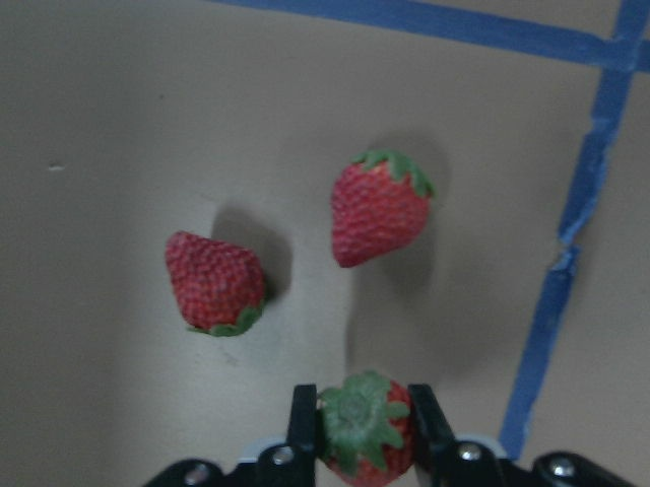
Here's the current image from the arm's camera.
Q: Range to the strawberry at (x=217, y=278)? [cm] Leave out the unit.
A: 14.9
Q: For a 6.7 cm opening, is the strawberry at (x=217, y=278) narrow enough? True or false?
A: true
